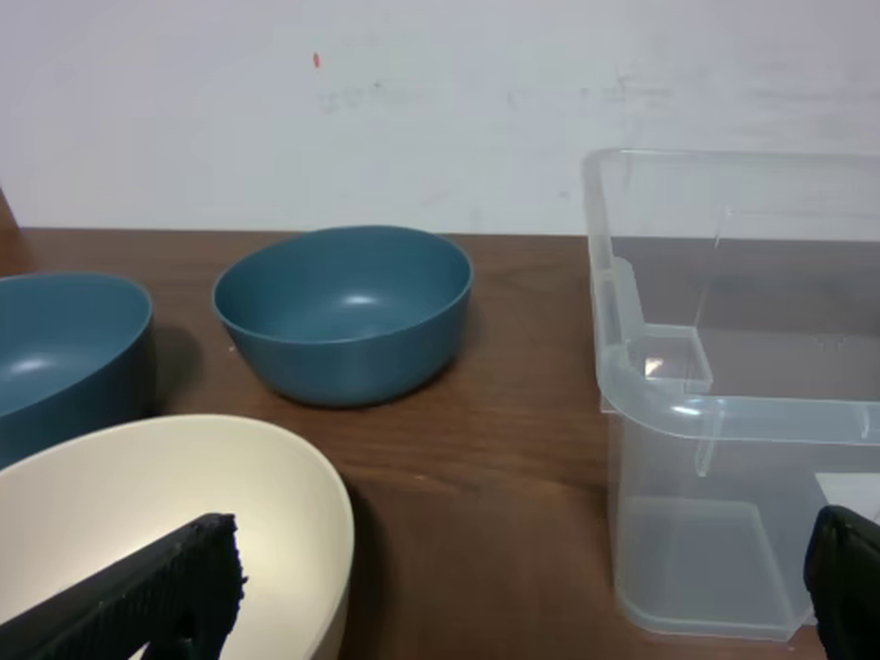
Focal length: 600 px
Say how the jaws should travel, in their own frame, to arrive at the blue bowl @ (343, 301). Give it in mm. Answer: The gripper should go 133 mm to the left, 115 mm down and 364 mm forward.
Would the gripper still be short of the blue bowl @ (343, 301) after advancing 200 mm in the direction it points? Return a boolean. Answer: true
